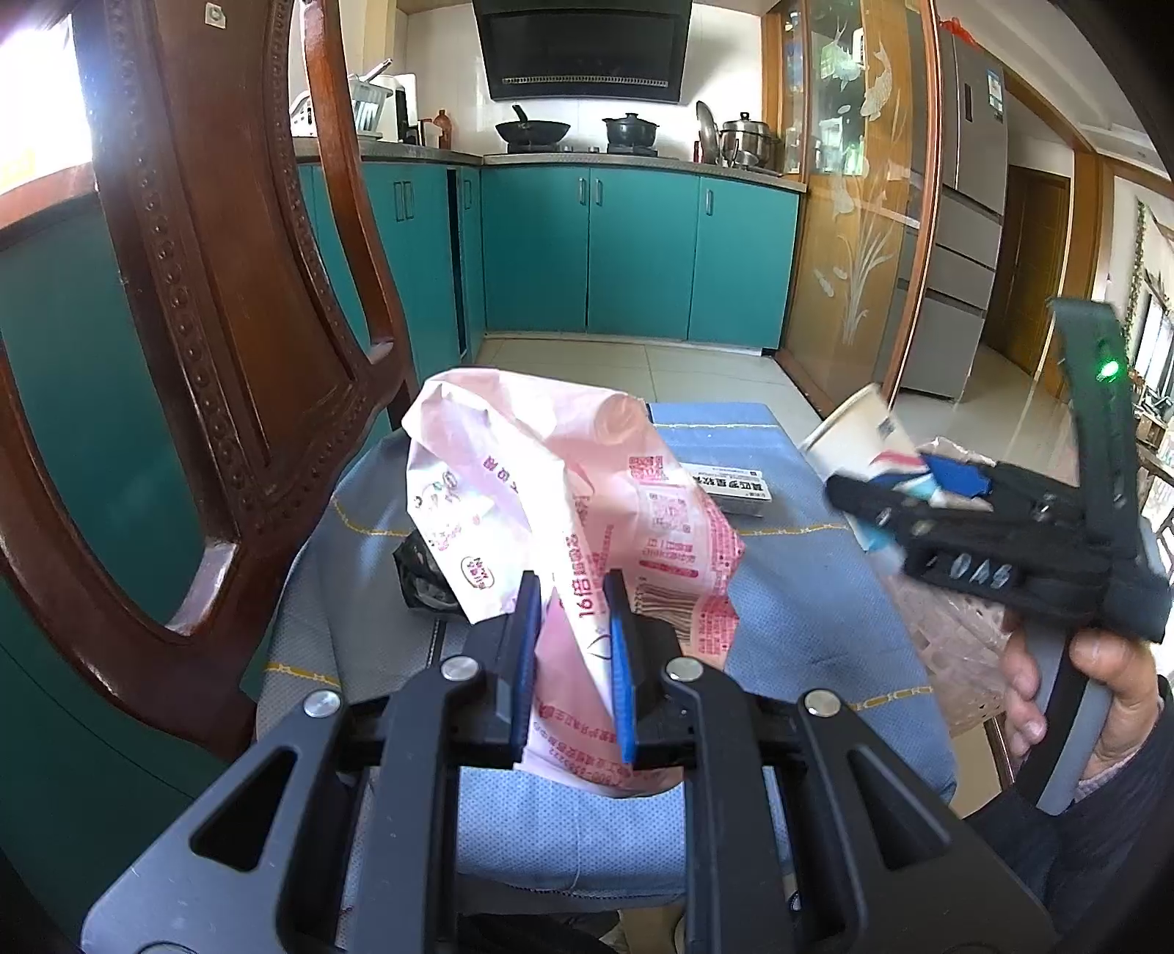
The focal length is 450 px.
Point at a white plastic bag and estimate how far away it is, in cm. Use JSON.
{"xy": [560, 481], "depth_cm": 11.0}
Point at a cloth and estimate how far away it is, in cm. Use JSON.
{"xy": [540, 846], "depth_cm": 15.6}
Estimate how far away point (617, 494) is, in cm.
12.4
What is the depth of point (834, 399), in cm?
134.9
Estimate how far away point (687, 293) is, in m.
1.698
